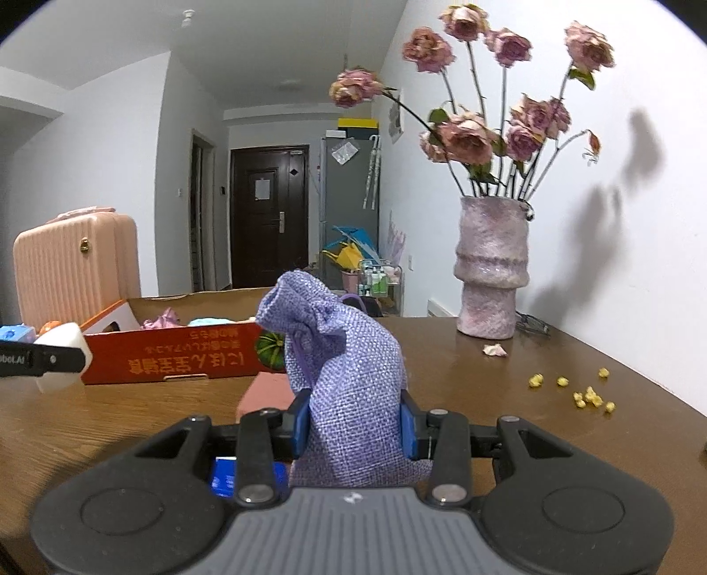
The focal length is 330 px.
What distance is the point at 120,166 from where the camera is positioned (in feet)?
7.001

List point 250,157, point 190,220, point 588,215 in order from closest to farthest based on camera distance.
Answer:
point 588,215 < point 190,220 < point 250,157

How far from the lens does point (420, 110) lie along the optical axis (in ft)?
4.989

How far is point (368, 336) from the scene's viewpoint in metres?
0.133

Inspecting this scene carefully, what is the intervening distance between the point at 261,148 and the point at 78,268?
14.868ft

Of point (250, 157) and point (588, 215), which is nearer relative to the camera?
point (588, 215)

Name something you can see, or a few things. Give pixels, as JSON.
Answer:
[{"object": "purple woven pouch", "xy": [340, 354]}]

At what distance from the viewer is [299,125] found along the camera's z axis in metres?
4.124

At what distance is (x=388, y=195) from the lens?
2486 mm

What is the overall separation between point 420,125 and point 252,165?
349.5 centimetres

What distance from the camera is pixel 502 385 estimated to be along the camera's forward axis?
36.9 cm

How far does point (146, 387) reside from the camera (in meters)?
0.340

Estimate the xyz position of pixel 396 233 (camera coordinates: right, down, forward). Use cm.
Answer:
(29.3, -60.9, 229.3)

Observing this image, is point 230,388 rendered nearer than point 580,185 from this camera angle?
Yes

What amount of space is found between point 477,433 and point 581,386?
1.217 ft

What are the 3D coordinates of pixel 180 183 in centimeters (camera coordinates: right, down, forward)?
(-176.8, -137.2, 279.2)

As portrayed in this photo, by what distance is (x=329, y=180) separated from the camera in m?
2.841

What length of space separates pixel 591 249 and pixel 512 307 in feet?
0.676
